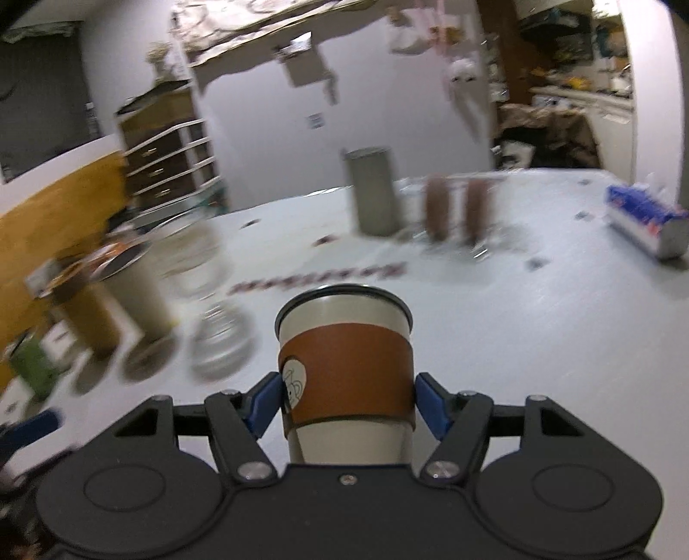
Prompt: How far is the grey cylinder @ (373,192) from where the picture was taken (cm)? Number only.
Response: 40.6

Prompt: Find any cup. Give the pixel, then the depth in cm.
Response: (347,371), 11.7 cm

